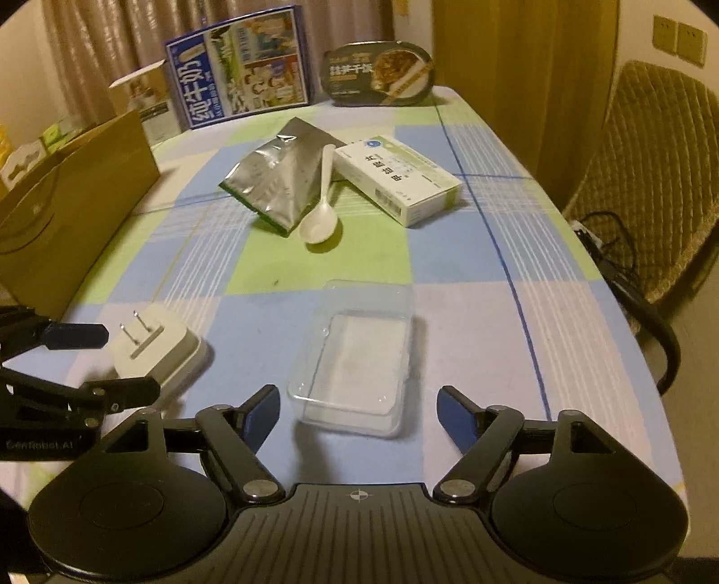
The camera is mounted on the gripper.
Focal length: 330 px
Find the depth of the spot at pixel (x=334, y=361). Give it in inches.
8.0
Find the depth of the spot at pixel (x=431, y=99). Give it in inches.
21.9
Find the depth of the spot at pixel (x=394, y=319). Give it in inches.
8.8
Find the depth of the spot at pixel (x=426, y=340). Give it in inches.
8.2
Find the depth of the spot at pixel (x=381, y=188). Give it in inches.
11.4
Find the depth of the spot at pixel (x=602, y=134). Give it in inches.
24.1
